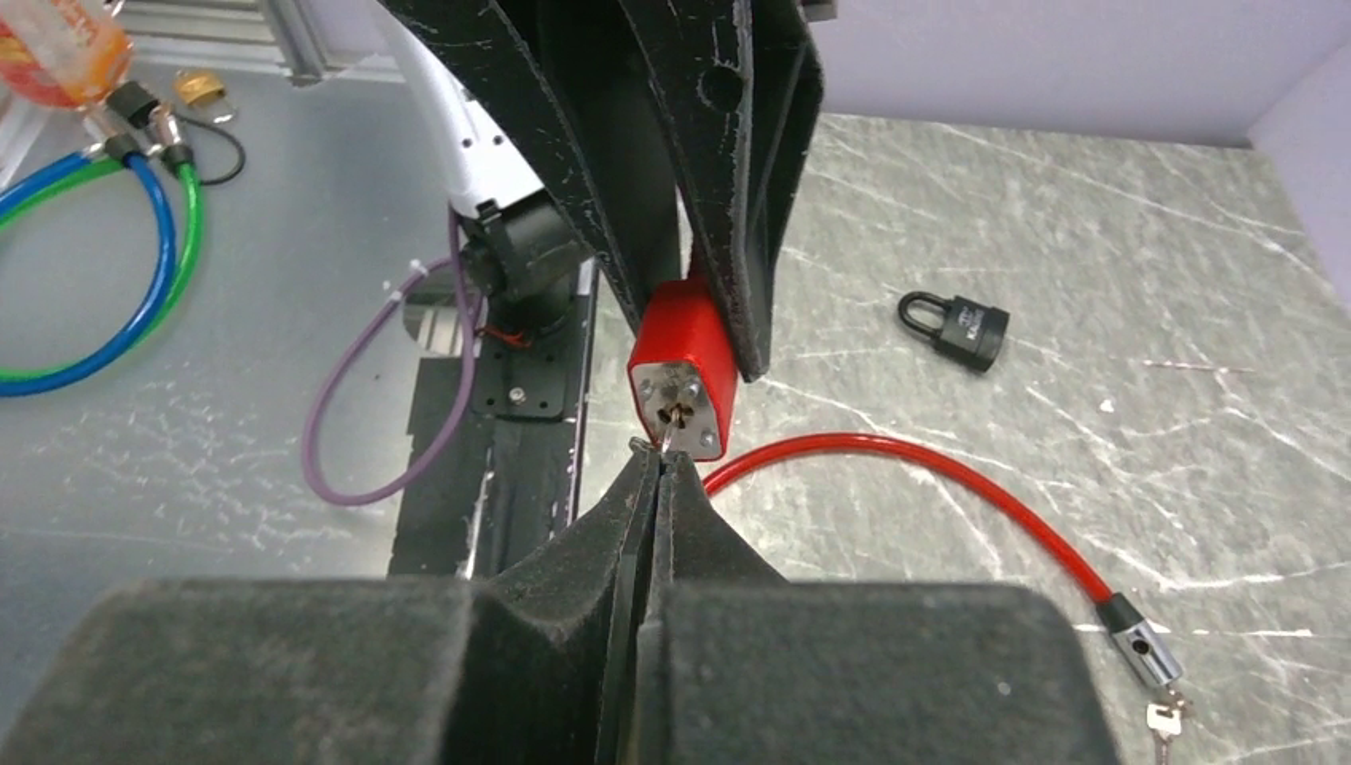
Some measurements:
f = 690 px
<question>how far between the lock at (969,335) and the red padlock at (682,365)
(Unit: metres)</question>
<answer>0.485 m</answer>
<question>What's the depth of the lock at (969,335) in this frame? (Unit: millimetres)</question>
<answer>571 mm</answer>
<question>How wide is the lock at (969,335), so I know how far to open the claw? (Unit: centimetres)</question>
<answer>5.1 cm</answer>
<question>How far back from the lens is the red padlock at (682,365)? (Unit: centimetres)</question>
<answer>14.7 cm</answer>
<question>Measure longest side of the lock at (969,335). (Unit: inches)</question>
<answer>3.5 in</answer>
